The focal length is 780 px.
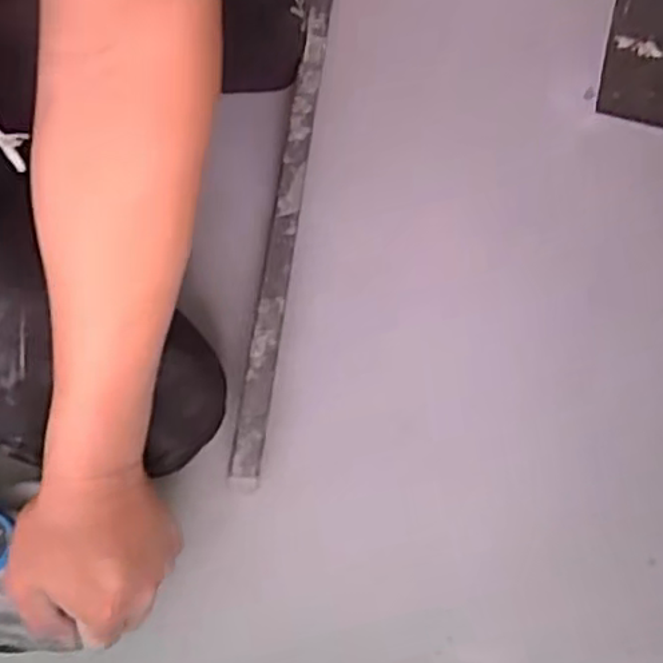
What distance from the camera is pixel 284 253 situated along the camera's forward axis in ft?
2.067

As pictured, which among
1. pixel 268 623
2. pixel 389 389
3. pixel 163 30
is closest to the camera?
pixel 163 30

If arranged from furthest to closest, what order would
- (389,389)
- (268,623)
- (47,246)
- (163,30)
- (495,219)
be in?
(495,219) → (389,389) → (268,623) → (47,246) → (163,30)

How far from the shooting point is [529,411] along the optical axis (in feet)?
2.387

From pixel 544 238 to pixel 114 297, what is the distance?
484mm

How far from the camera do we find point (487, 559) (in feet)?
2.032

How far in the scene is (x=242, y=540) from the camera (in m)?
0.656

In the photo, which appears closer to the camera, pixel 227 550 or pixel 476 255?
pixel 227 550

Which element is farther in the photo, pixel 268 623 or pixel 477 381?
pixel 477 381

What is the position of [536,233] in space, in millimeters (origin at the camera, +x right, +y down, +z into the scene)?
(203, -97, 770)

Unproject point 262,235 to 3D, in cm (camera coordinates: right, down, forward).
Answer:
(-6.0, -8.3, 68.7)

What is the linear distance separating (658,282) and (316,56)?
0.376 meters

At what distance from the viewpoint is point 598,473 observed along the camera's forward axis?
26.57 inches

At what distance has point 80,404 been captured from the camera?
437 mm

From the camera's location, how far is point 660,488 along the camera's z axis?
0.676 metres

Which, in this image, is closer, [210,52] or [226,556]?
[210,52]

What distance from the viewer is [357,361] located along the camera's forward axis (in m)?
0.736

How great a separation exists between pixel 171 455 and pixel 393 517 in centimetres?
21.2

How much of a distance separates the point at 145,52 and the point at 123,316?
13.5 cm

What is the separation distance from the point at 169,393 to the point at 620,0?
644 mm

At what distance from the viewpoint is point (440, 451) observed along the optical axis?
66.9 cm

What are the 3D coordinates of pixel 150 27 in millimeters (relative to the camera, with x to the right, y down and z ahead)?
(-78, -132, 348)

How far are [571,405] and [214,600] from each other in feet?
1.179
